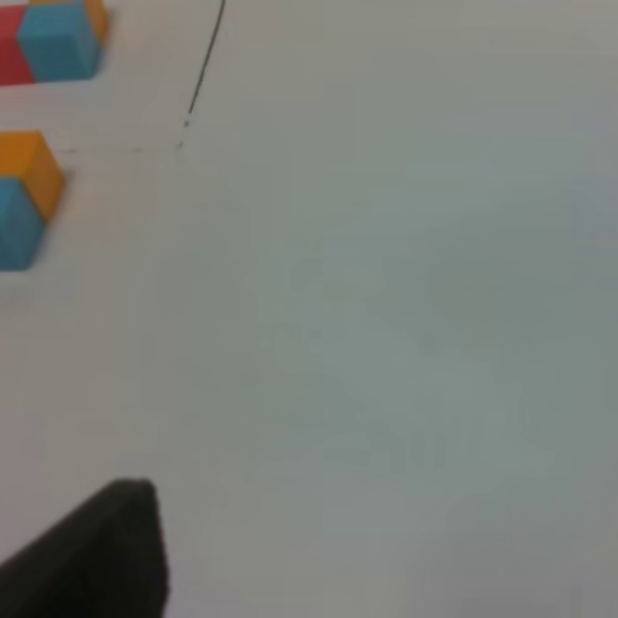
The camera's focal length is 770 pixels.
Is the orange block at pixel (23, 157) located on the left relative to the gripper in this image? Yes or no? yes
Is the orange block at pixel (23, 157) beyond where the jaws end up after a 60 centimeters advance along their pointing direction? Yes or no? no
